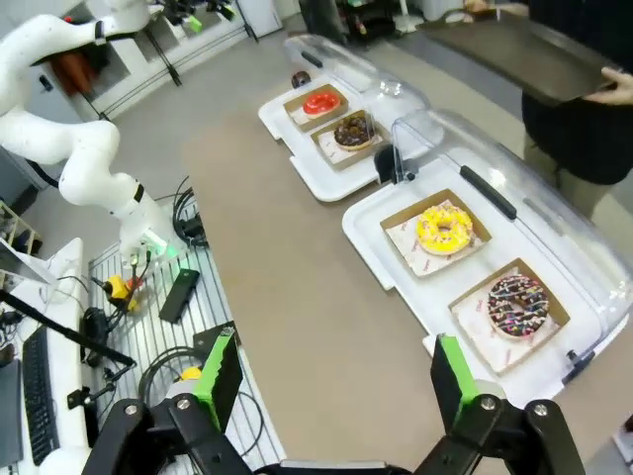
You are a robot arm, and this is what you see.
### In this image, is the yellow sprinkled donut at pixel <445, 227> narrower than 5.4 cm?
No

